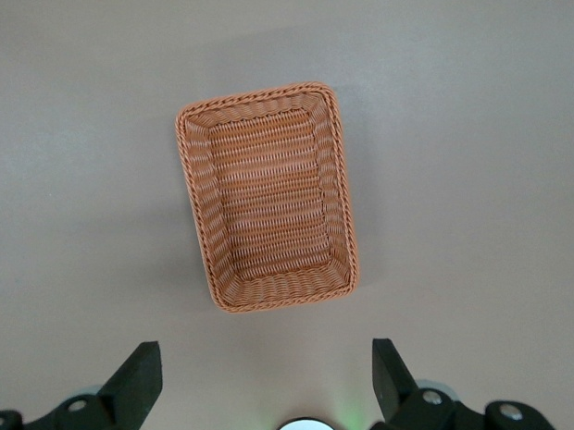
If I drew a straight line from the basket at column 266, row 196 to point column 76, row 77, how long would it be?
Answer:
Approximately 0.363 metres.
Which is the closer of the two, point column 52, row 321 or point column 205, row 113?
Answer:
Point column 205, row 113.
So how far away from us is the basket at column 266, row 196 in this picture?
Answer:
Approximately 0.608 metres.
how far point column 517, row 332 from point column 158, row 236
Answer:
Approximately 0.676 metres.
